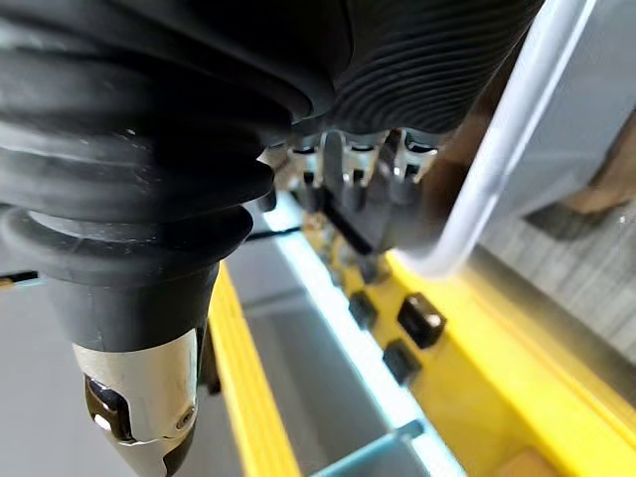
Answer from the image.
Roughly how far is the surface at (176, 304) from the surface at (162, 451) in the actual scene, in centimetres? ~6.1 cm.
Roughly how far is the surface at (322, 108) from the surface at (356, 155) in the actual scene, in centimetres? ~8.6 cm.
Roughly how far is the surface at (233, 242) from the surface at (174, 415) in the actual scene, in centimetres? ~6.2 cm.
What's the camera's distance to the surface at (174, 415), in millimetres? ~92 mm.
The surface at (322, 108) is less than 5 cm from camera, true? No.
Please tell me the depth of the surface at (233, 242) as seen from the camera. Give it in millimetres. ~69 mm.
